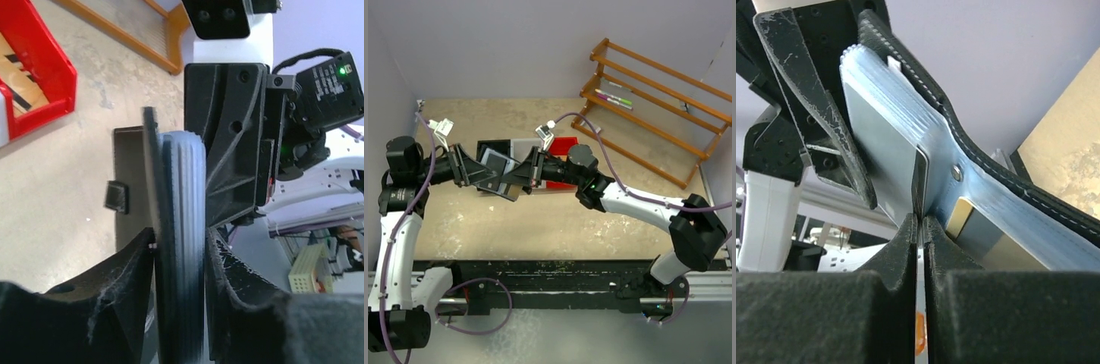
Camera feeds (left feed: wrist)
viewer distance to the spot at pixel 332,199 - 0.864m
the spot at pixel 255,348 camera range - 0.041m
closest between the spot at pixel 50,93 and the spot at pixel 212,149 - the spot at pixel 212,149
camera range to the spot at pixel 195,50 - 0.217m
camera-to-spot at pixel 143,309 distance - 0.101m
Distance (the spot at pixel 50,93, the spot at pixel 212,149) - 0.368m
